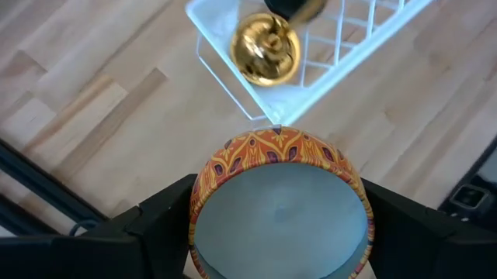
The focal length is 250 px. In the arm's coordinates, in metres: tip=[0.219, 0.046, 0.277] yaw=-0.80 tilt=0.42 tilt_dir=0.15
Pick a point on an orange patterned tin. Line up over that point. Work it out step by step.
Orange patterned tin: pixel (277, 203)
Going straight down, the gripper lands at: (273, 185)
Gap right in the image ≈ -0.006 m
Gap up in the image ≈ -0.002 m
Image right, in the arm's axes = (cos(yaw), sin(yaw)) = (cos(-0.80), sin(-0.80)) = (0.697, -0.717)
Image up, in the arm's axes = (-sin(yaw), cos(yaw)) = (0.717, 0.697)
Move = gap right · image right + gap up · image up = -0.006 · (0.697, -0.717) + (-0.002) · (0.717, 0.697) = (-0.006, 0.003) m
New position = tip + move = (0.219, 0.046) + (-0.006, 0.003) = (0.213, 0.049) m
Distance to move = √((-0.006)² + 0.003²) = 0.007 m
Lined up to begin with (within 0.02 m)? 0.007 < 0.02, so yes
